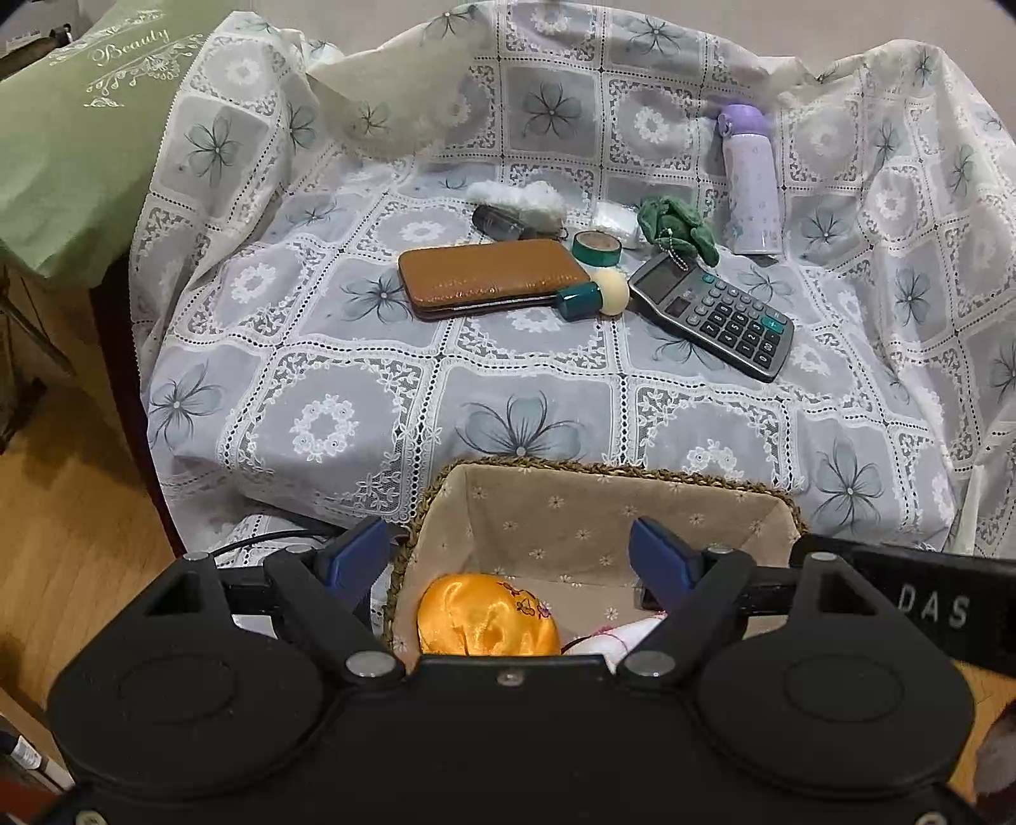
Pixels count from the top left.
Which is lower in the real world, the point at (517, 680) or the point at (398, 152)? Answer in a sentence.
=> Of the point at (517, 680) and the point at (398, 152), the point at (398, 152) is lower.
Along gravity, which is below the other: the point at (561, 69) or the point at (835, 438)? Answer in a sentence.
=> The one that's lower is the point at (835, 438).
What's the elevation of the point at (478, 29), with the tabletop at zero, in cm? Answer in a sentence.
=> The point at (478, 29) is 18.5 cm above the tabletop.
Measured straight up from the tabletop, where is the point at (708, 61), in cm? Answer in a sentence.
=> Relative to the tabletop, the height of the point at (708, 61) is 19.0 cm.
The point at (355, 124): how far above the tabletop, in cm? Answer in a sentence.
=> Relative to the tabletop, the height of the point at (355, 124) is 6.0 cm.
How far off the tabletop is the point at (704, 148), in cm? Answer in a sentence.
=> The point at (704, 148) is 7.9 cm above the tabletop.
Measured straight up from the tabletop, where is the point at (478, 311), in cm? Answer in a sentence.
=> Measured up from the tabletop, the point at (478, 311) is at 0.0 cm.
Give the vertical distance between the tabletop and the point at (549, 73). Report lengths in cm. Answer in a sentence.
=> Relative to the tabletop, the height of the point at (549, 73) is 13.8 cm.
